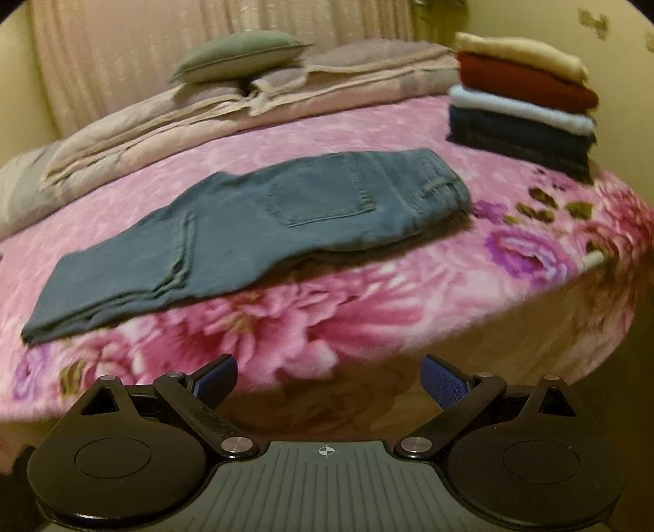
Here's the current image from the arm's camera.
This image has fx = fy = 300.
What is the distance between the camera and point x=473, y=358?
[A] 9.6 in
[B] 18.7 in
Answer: A
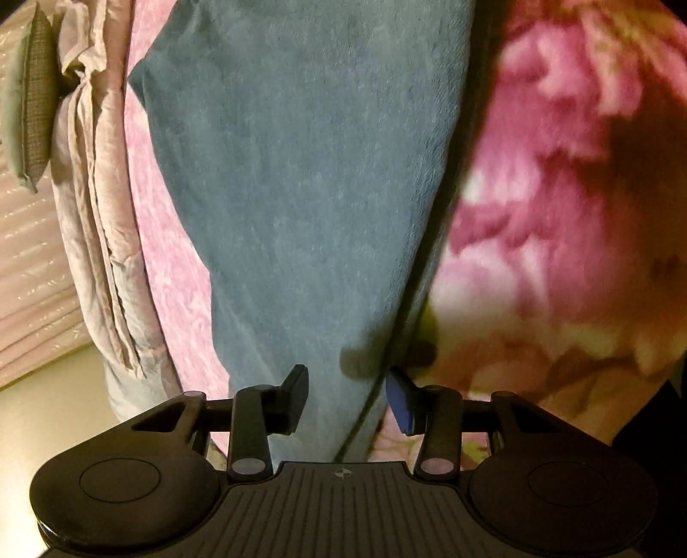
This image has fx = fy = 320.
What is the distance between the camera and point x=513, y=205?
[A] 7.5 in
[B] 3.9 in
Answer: B
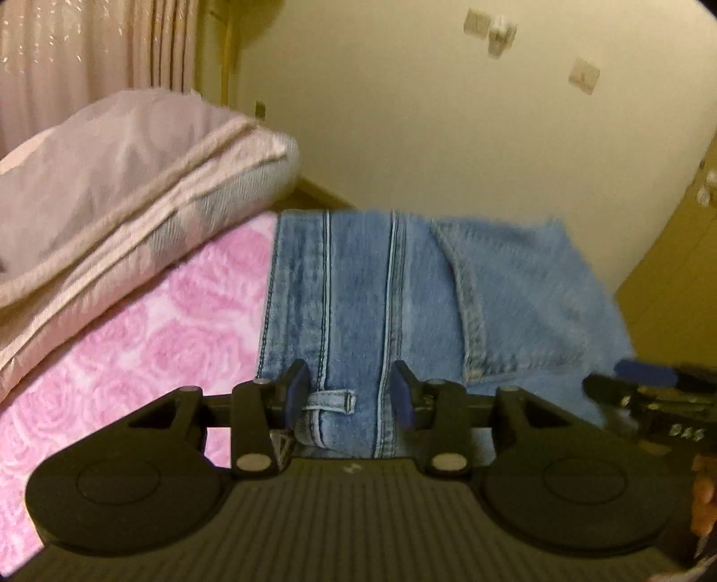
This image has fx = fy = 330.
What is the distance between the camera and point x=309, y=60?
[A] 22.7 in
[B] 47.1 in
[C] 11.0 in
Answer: B
